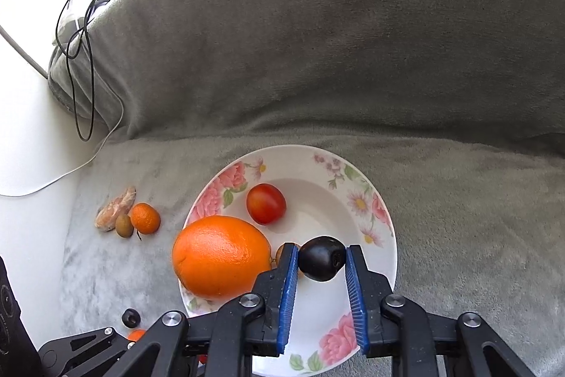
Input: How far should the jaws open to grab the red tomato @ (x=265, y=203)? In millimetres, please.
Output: 31 mm
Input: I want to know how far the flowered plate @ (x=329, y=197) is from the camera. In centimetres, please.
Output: 19.5 cm
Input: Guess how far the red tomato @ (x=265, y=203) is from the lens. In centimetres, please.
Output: 19.4 cm
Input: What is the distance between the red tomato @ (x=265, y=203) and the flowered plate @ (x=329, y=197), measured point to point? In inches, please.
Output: 2.0 in
